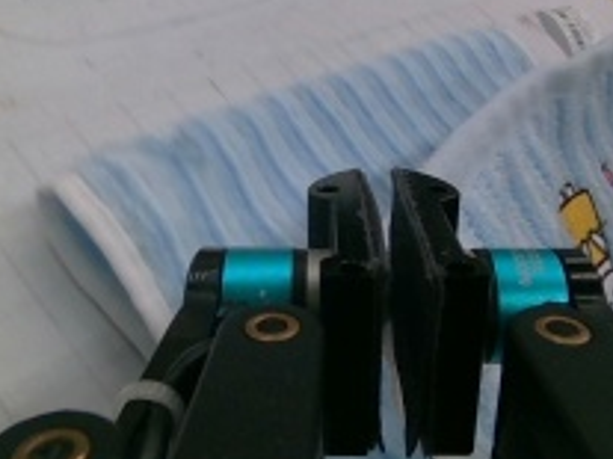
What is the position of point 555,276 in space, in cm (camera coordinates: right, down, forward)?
(3.2, 0.6, 8.3)

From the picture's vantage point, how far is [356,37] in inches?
11.89

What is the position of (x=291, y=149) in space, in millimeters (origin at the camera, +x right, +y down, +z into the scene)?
(-5, -27, 217)

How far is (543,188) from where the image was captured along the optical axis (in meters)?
0.207

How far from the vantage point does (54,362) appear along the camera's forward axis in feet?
0.509

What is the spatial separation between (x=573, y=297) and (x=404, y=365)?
0.088 ft

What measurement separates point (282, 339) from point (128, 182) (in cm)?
11.9

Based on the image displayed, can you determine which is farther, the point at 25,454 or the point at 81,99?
the point at 81,99

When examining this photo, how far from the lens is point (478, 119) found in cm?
20.3

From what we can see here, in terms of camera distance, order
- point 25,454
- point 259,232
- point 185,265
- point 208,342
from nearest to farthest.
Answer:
point 25,454 < point 208,342 < point 185,265 < point 259,232

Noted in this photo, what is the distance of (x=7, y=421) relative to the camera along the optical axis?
0.144m

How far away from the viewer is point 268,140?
21.5 centimetres

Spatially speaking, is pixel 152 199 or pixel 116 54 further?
pixel 116 54

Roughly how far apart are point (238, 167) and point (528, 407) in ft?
0.492

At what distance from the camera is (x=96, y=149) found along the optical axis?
19.8cm

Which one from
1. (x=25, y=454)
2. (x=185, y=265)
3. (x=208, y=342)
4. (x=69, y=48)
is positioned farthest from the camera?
(x=69, y=48)

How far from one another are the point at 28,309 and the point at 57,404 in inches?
1.00

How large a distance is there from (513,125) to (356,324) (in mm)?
145

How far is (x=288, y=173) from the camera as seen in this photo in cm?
21.1

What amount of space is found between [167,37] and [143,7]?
1.8 centimetres

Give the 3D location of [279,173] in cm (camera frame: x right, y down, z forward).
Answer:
(-0.9, -1.9, 21.0)

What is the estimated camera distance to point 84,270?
0.564 ft

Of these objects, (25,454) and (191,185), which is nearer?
(25,454)
